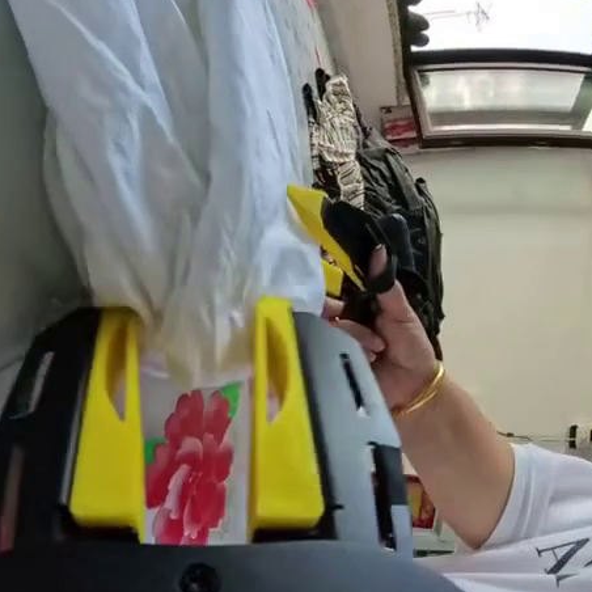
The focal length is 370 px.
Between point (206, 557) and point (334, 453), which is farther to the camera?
point (334, 453)

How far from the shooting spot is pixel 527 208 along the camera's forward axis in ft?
6.885

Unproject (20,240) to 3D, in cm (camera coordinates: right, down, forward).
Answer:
(-11.2, -2.4, 12.1)

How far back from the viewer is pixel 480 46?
1.985 metres

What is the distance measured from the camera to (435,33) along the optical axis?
6.588 feet

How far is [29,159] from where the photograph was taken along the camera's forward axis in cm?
12.4

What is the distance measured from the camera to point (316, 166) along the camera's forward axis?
83.5cm

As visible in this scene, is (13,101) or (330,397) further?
(13,101)

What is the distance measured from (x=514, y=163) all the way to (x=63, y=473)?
8.824 ft

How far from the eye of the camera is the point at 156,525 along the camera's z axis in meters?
0.202

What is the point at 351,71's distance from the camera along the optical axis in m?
1.970

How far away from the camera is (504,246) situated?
7.027ft

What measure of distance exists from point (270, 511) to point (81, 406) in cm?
4.7

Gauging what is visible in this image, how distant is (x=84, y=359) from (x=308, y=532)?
0.066 meters

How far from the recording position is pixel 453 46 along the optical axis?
79.95 inches

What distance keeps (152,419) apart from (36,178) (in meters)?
0.156

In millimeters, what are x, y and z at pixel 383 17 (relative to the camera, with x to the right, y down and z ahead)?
(533, -1424, 1609)

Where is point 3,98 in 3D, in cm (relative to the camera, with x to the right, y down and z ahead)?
(-11.7, -8.5, 10.7)

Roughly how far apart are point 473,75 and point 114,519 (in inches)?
113.01

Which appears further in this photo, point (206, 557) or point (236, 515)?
point (236, 515)

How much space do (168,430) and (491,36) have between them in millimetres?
2843

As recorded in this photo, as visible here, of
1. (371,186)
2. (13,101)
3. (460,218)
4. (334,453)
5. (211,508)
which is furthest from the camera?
(460,218)

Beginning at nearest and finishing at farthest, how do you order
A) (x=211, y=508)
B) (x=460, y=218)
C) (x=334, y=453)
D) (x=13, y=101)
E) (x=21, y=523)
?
1. (x=21, y=523)
2. (x=334, y=453)
3. (x=13, y=101)
4. (x=211, y=508)
5. (x=460, y=218)
